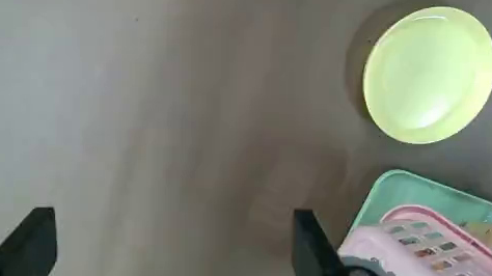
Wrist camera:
**Question:** Verify: width of the yellow plate > 31 cm? Return JSON.
**Answer:** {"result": false}

